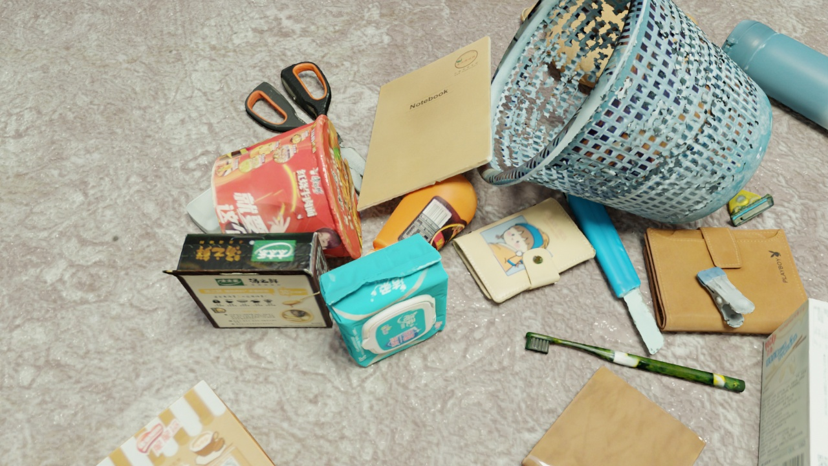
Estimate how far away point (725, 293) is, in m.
0.505
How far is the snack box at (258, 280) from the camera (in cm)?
50.9
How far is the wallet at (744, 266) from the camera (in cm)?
55.0
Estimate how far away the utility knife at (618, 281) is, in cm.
57.2
